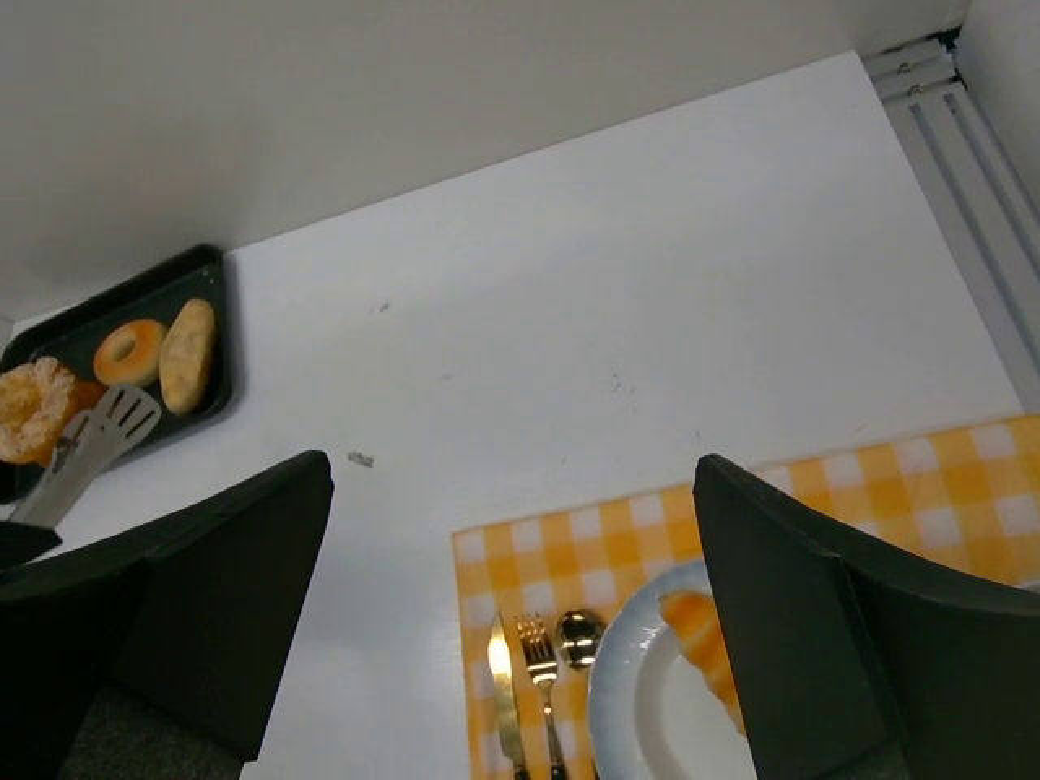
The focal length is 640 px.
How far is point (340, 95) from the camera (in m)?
0.60
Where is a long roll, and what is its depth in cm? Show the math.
Position in the image: (187, 351)
Endpoints: (175, 415), (196, 298)
Apparent size = √((196 - 175)² + (415 - 298)²) = 119 px
Physical size ≈ 13.4 cm
Distance from the camera = focal length × physical size / apparent size = 640 × 13.4 / 119 = 72.1 cm
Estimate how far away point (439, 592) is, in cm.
55.0
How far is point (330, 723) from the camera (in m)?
0.54
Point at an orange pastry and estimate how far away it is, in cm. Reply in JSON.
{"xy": [30, 408], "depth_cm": 68.7}
